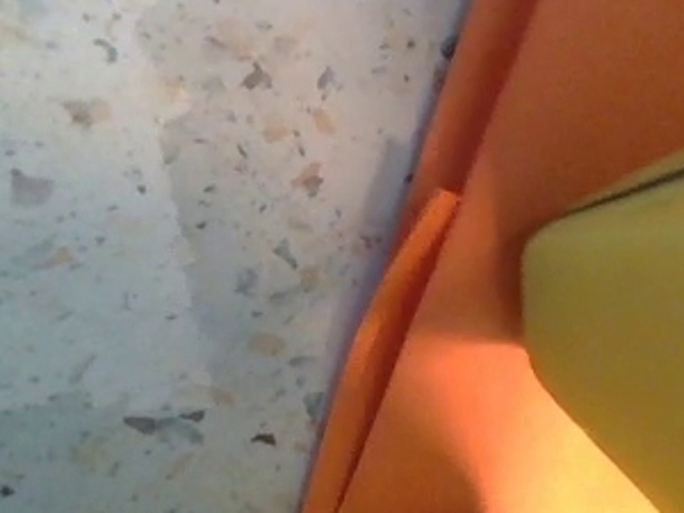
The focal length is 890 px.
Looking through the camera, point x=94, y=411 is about 75 millimetres away.
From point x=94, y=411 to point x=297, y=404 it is 18 millimetres.
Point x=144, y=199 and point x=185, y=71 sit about 11 millimetres from each other.
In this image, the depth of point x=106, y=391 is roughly 76 millimetres.
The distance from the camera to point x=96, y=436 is 76 millimetres.
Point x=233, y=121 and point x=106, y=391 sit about 25 millimetres from each other.
